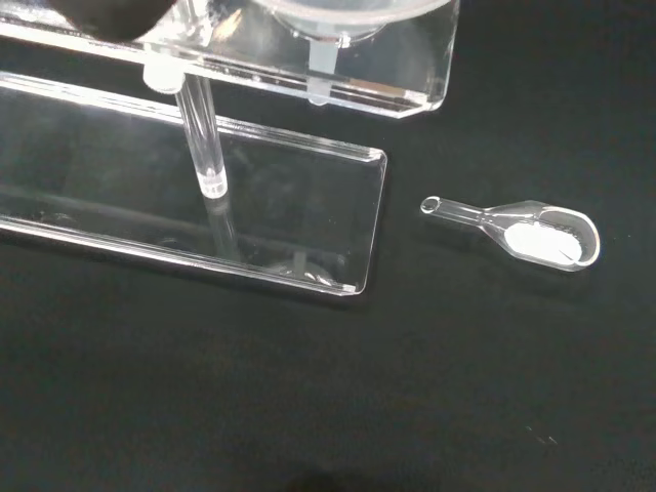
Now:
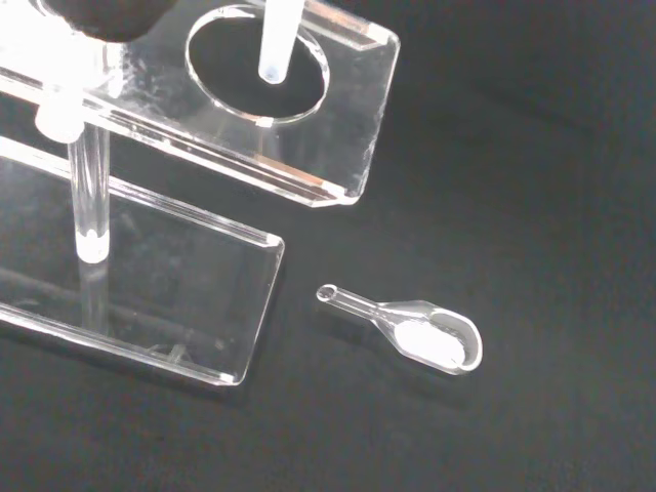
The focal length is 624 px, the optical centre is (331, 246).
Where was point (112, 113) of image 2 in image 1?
[205, 60]
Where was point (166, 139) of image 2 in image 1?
[256, 77]
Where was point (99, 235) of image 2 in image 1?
[217, 172]
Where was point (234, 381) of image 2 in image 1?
[356, 291]
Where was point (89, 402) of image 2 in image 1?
[232, 320]
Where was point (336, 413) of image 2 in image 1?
[455, 312]
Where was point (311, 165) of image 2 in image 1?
[391, 77]
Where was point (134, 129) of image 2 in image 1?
[227, 72]
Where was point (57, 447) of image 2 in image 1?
[212, 360]
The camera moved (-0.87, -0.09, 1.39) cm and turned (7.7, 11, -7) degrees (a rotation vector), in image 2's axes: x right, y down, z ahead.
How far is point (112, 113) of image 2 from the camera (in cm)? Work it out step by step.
Same point in image 1: (205, 60)
Lens distortion: small
Without the rotation = (205, 60) rotated by (-7.7, -11, 7) degrees = (100, 119)
Shift in x = 100 - 112 = -12 px
Pixels from centre = 100 - 331 = -231 px
Depth = (focal length * move right - pixels from centre * move ahead) / shift = (624 * (-0.87) - (-231) * 1.39) / (-12) = (-542.88 - (-321.09)) / (-12) = -221.79 / (-12) = 18.5 cm
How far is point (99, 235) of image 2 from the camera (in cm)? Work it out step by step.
Same point in image 1: (217, 172)
Lens distortion: small
Without the rotation = (217, 172) rotated by (-7.7, -11, 7) degrees = (94, 233)
Shift in x = 94 - 99 = -5 px, too small to triangulate
Depth ~ 31.5 cm
